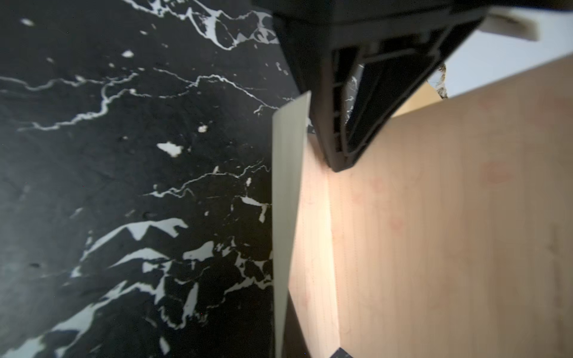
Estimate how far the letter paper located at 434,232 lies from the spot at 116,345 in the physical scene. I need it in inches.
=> 6
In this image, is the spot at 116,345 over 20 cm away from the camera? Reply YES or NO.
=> NO
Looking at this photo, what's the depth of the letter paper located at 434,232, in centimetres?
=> 10
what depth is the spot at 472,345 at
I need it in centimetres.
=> 9
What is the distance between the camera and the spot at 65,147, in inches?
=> 3
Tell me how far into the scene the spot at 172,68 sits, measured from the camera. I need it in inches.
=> 4
